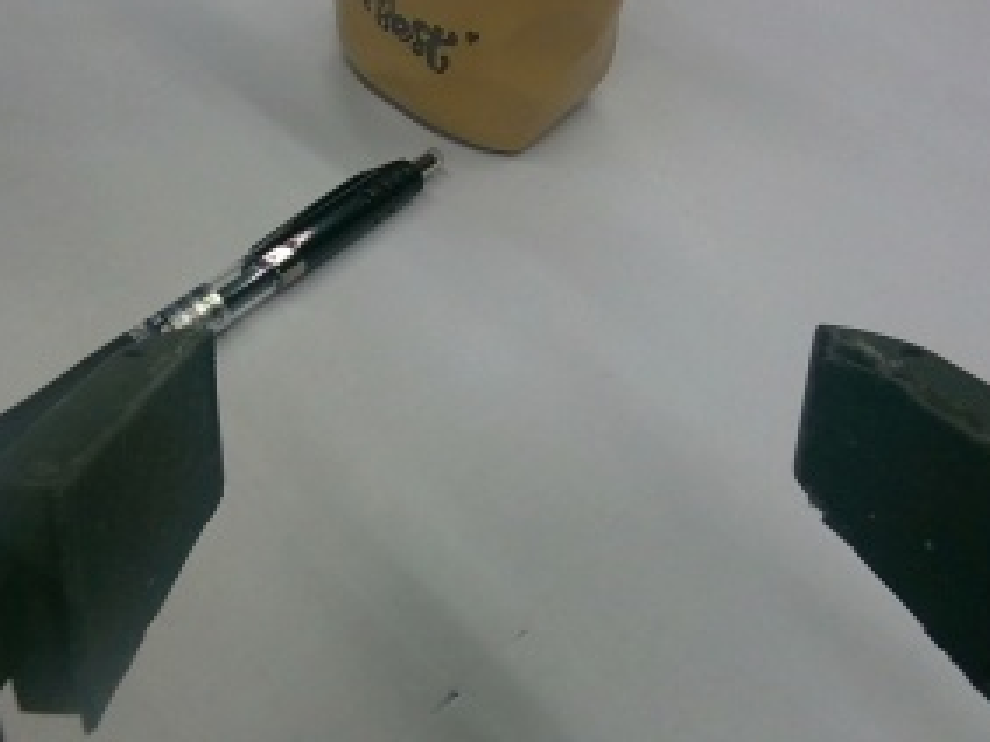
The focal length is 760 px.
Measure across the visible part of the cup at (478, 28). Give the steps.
Real size ~ 7.9 cm
Edges: (341, 28), (617, 28)
Apparent size = 617 - 341 = 276 px
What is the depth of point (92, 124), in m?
0.217
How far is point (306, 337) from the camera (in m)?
0.183
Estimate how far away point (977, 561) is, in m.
0.071
